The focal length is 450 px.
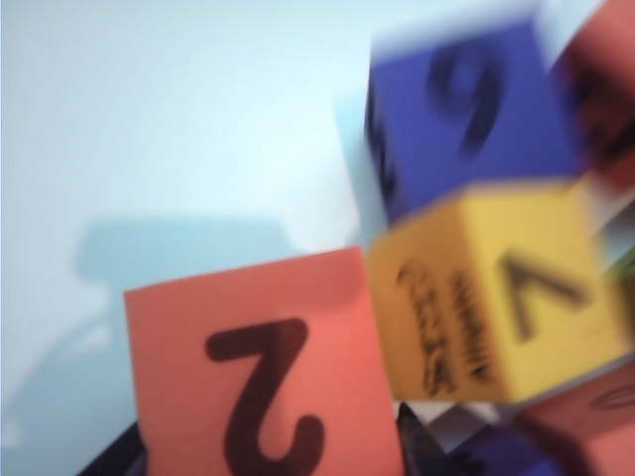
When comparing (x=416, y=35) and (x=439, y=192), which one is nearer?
(x=439, y=192)

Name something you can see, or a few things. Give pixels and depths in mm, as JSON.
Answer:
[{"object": "orange block", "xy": [263, 372], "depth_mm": 86}]

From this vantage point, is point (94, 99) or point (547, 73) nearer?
point (547, 73)

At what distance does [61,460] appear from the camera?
18.3 centimetres

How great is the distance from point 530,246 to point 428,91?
0.065 meters

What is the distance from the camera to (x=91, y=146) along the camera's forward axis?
0.200m

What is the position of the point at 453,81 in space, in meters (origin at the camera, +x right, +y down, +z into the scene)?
(0.039, -0.048, 0.139)

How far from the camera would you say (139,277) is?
7.53 inches

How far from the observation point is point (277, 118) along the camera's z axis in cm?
19.6

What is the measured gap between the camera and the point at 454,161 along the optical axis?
0.137m

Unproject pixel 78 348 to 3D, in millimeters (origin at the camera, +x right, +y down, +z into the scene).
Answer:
(-103, 46, 189)

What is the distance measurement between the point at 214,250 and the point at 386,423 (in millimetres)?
123

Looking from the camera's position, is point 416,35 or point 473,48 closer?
point 473,48

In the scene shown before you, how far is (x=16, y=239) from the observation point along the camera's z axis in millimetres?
197

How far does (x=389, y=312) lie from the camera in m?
0.134

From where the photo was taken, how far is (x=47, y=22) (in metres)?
0.207

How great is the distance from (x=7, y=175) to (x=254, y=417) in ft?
0.601
